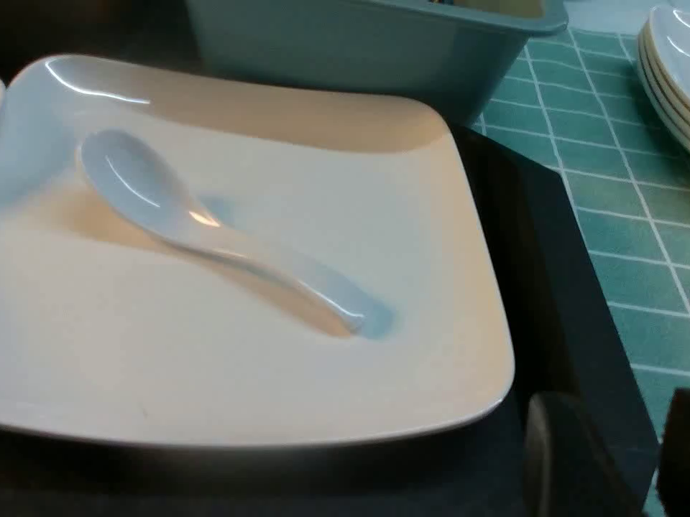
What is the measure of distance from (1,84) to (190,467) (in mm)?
221

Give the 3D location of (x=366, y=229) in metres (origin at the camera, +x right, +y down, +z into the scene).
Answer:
(0.011, -0.015, 0.329)

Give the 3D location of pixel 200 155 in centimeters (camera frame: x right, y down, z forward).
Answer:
(-7.7, -5.5, 35.7)

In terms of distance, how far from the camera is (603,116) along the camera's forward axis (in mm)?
479

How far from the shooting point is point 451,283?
1.003ft

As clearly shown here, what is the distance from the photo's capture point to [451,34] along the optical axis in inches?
13.75

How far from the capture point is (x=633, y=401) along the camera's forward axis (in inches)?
9.25

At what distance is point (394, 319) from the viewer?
0.933 ft

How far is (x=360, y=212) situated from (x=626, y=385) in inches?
6.17

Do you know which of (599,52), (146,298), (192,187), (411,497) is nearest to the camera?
(411,497)

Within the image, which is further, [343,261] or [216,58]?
[216,58]

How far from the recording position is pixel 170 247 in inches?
11.87

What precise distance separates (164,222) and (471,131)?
196 mm

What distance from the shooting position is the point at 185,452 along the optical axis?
0.746 ft

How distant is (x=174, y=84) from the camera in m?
0.378

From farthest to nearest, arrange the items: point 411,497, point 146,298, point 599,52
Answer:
1. point 599,52
2. point 146,298
3. point 411,497

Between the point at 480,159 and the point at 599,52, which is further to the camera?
the point at 599,52

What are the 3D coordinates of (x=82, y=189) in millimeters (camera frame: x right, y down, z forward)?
(-125, -33, 321)

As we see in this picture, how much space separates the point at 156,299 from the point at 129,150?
0.349 feet

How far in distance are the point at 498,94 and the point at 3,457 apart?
0.393 meters

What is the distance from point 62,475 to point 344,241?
0.522ft

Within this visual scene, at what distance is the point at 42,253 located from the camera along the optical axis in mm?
287
